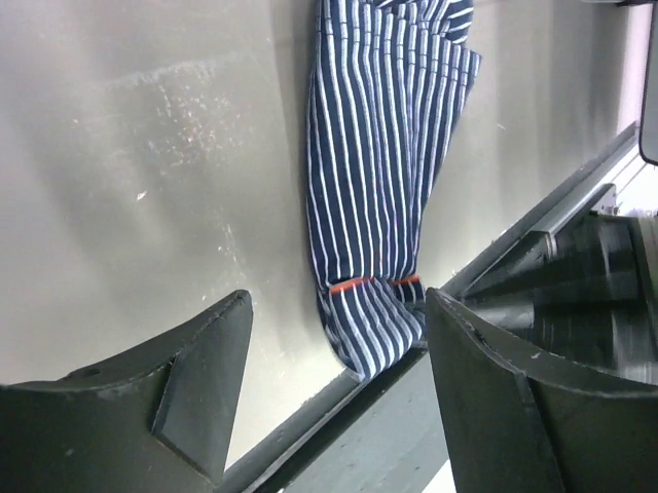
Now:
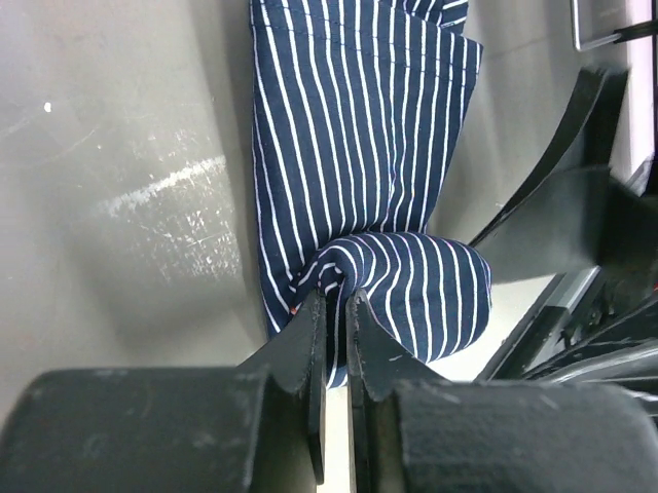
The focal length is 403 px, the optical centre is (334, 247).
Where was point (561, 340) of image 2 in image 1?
[541, 257]
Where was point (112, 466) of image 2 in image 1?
on the gripper
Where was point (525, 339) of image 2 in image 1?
[512, 250]
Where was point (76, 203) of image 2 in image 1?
[225, 47]
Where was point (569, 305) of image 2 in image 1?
[551, 230]
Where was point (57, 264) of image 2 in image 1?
[211, 86]
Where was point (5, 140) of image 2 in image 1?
out of view
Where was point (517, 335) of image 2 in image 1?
[505, 244]
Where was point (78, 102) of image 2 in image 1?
out of view
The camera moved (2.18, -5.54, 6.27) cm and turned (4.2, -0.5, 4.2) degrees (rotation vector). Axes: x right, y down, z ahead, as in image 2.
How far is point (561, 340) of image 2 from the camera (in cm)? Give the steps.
Match in image 1: (541, 257)
Lens distortion: small
Corrected for the turn = (541, 257) rotated by (-4.2, 0.5, -4.2) degrees = (547, 271)
Disparity in y = 271 − 340 = -69 px
Pixels from centre = 271 − 247 = 24 px
Depth = (focal length × move down − pixels from centre × move ahead) / disparity = (403 × (-5.54) − 24 × 6.27) / (-69) = (-2232.62 − 150.48) / (-69) = -2383.1 / (-69) = 34.5 cm
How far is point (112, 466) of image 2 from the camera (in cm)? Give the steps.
Match in image 1: it moves with the camera, so can't triangulate
Depth by eye ≈ 3.0 cm
